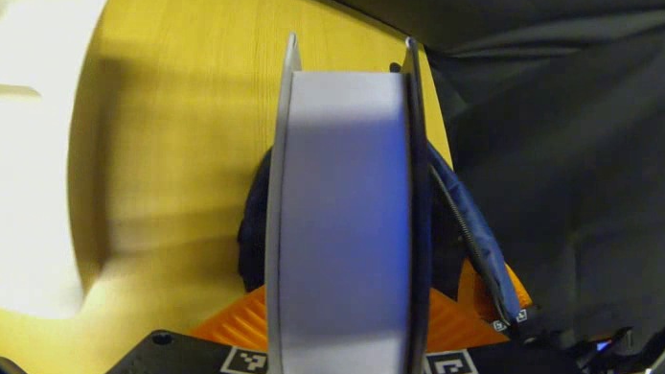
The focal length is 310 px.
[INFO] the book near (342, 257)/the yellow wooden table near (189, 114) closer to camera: The book.
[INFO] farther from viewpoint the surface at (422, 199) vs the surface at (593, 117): The surface at (593, 117).
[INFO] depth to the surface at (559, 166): 62.0 cm.
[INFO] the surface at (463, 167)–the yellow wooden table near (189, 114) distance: 77.8 cm.
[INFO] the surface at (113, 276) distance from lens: 24.3 cm.
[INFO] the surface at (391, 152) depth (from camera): 7.6 cm.
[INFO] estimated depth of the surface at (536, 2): 36.2 cm.
